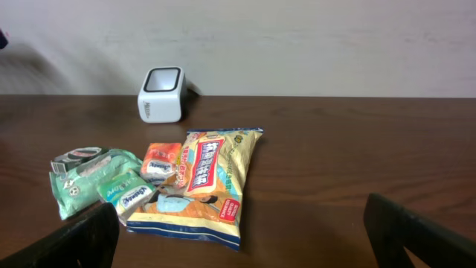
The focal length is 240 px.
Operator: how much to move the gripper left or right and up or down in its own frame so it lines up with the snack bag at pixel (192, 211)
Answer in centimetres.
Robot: It's 4.9 cm to the left and 12.0 cm down in the gripper's frame.
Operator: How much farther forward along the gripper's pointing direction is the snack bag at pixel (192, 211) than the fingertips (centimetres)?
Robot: 13.5 cm more.
